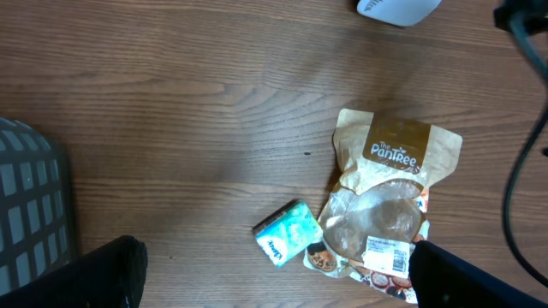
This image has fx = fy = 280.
1. What's the grasp width for the teal packet (inches)?
About 2.9 in, judging by the image.
